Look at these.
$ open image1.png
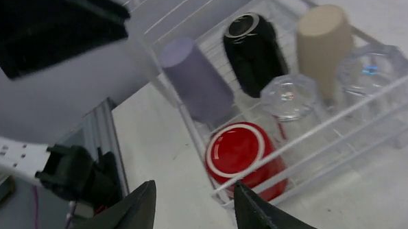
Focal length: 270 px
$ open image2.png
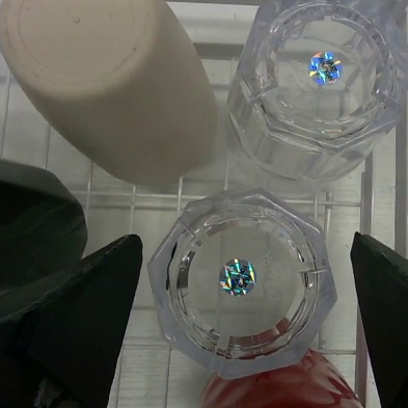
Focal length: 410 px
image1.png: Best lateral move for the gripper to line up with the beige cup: right.
